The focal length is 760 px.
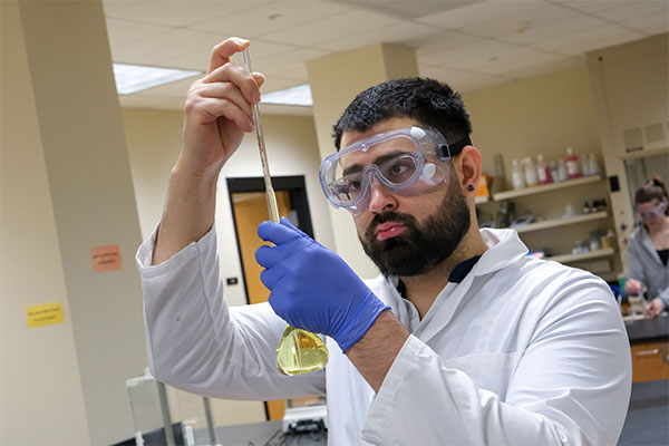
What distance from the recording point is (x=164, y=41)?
4.75 metres

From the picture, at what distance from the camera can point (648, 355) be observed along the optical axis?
12.3 ft

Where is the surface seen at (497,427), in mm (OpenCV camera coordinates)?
(217, 271, 1006)

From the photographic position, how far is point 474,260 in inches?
58.1

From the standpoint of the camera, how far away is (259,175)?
747cm

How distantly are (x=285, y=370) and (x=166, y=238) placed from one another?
370 mm

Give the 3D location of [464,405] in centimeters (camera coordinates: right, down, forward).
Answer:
(17, 24, 101)

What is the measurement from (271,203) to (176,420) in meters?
2.00

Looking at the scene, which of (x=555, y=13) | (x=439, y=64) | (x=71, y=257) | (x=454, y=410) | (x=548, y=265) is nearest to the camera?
(x=454, y=410)

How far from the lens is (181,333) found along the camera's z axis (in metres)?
1.38

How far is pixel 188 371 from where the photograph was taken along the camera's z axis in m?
1.42

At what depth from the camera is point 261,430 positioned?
3375 mm

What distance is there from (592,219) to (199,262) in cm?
707

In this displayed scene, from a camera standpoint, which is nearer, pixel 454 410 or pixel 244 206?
pixel 454 410

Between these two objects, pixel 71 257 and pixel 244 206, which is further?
pixel 244 206

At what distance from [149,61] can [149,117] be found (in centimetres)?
140

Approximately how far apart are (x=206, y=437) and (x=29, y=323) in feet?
3.54

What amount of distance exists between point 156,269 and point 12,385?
2.59m

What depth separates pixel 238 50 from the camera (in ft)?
4.30

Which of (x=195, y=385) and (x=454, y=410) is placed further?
(x=195, y=385)

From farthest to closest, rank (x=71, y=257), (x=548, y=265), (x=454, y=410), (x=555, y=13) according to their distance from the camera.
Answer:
(x=555, y=13)
(x=71, y=257)
(x=548, y=265)
(x=454, y=410)

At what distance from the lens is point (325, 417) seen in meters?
3.05

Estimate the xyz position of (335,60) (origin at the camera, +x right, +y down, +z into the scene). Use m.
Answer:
(0.00, -1.26, 5.91)
